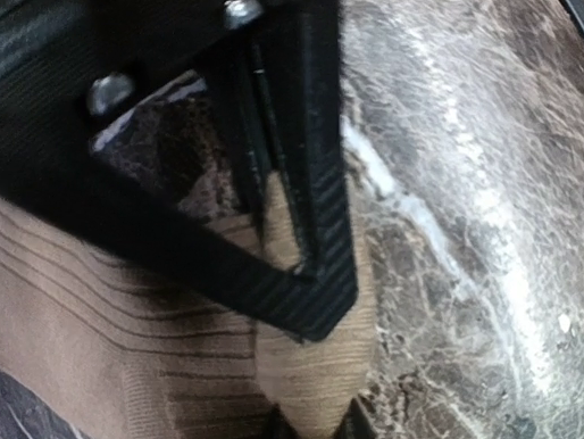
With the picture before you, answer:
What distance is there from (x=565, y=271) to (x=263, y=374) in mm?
85

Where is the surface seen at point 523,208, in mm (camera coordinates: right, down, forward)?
(60, -3, 90)

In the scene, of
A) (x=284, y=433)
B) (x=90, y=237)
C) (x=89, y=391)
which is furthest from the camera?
(x=89, y=391)

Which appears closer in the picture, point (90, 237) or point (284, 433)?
point (90, 237)

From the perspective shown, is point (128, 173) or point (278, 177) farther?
point (128, 173)

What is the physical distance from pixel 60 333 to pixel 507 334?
13.5 cm

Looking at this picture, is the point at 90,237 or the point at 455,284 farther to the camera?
the point at 455,284

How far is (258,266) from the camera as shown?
0.065 meters

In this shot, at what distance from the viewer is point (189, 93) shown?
0.108 meters

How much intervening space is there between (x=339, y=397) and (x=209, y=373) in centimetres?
3.6

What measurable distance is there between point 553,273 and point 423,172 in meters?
0.046

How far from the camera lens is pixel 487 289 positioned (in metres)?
0.091

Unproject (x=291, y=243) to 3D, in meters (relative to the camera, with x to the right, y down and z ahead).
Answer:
(0.000, 0.005, 0.085)

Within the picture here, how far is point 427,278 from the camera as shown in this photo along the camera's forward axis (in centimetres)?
9.4

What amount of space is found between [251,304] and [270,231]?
1.00 inches

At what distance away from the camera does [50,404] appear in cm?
11.5

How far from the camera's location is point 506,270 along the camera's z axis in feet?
0.296

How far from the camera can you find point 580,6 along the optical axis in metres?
0.086

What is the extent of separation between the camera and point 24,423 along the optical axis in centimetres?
11.9

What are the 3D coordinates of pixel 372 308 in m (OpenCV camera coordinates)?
(0.020, 0.022, 0.094)

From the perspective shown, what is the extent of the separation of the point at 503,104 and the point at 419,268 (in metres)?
0.050

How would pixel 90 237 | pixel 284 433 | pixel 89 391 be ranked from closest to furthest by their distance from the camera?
pixel 90 237 → pixel 284 433 → pixel 89 391

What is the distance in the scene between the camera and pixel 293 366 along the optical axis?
8.7cm
